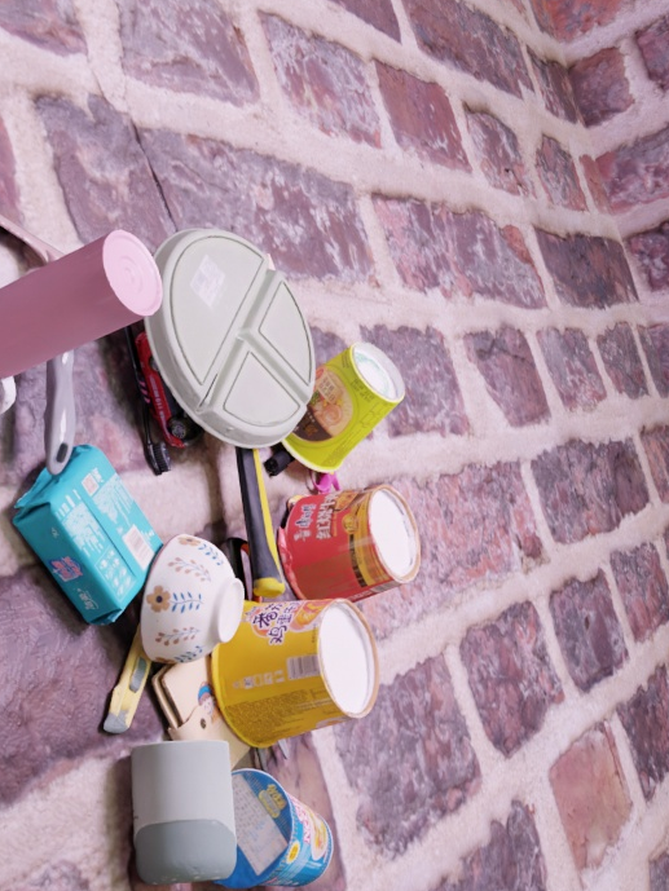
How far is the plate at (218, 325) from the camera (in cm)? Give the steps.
Edge pixels: (232, 232), (232, 445)
Actual size across the view: about 20.9 cm
Apparent size = 445 - 232 = 213 px
Focal length: about 1190 px
Distance from the camera = focal length * actual size / apparent size = 1190 * 20.9 / 213 = 116.8 cm
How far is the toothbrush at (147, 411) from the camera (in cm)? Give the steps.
Edge pixels: (128, 326), (162, 474)
Actual size across the view: about 14.1 cm
Apparent size = sqrt((162 - 128)^2 + (474 - 326)^2) = 152 px
Distance from the camera = focal length * actual size / apparent size = 1190 * 14.1 / 152 = 110.4 cm
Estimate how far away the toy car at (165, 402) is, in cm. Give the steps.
Edge pixels: (134, 337), (193, 440)
Actual size across the view: about 11.4 cm
Apparent size = sqrt((193 - 134)^2 + (440 - 337)^2) = 119 px
Distance from the camera = focal length * actual size / apparent size = 1190 * 11.4 / 119 = 114.0 cm
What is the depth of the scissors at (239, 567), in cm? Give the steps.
Edge pixels: (247, 540), (273, 761)
Actual size across the view: about 21.2 cm
Apparent size = sqrt((273 - 247)^2 + (761 - 540)^2) = 223 px
Distance from the camera = focal length * actual size / apparent size = 1190 * 21.2 / 223 = 113.1 cm
